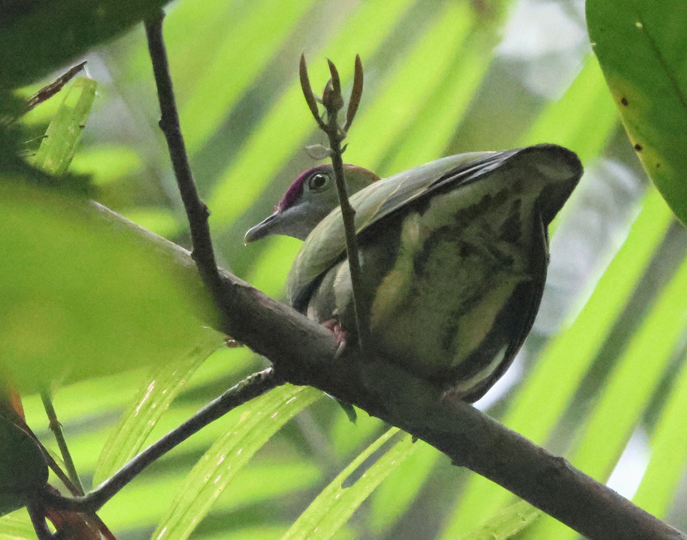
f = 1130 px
The small twig at (183, 169) lies at a distance from point (482, 366) of about 0.215 m.
Point (5, 337) lies at a distance from point (436, 224) of about 0.303 m.
The depth of the small twig at (183, 169) is 0.406 m.
From the viewpoint of this photo, point (48, 32) is 0.257 m away.
Out of point (436, 224) and point (5, 337), closest to the camera is point (5, 337).
Point (482, 366) sits 0.558 m from the camera.
